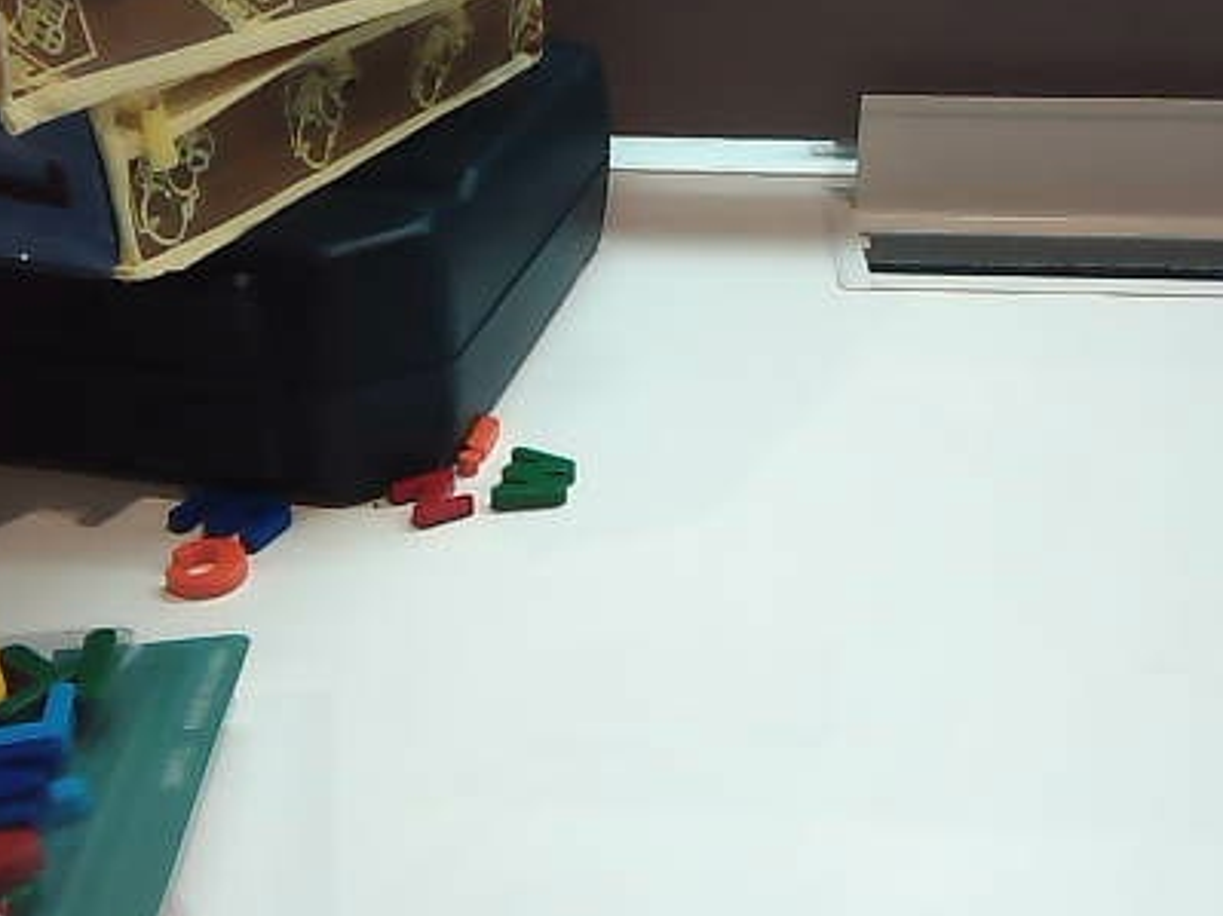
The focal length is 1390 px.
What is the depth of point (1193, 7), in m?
0.665
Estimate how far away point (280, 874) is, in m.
0.308
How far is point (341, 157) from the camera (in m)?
0.450
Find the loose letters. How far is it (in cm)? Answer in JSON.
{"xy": [537, 494], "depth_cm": 44.1}
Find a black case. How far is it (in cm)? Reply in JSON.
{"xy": [234, 320], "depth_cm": 40.7}
